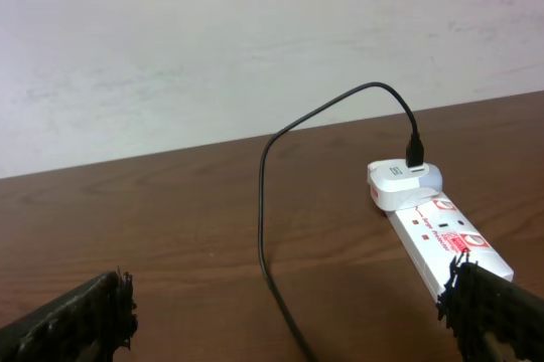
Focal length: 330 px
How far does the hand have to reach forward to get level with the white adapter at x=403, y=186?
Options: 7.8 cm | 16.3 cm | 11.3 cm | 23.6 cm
23.6 cm
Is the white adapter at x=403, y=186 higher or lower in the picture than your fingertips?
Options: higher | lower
higher
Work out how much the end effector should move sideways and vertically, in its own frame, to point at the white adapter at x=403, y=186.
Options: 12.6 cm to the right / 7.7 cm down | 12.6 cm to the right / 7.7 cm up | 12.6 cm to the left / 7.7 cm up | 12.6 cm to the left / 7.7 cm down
12.6 cm to the right / 7.7 cm down
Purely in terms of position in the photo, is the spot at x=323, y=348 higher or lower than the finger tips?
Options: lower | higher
lower
